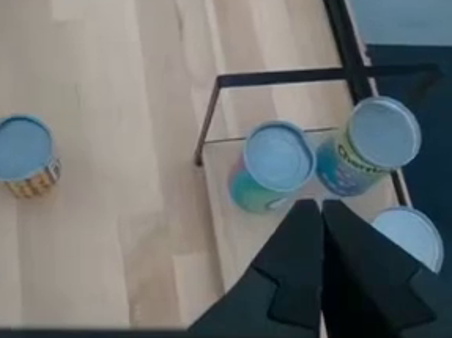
So how far away from us is the blue-labelled can at x=374, y=146 in this picture in metres? Round it. Number only.
0.45
Determine whether the blue-labelled can at x=374, y=146 is narrower than 0.04 m. (Y/N)
N
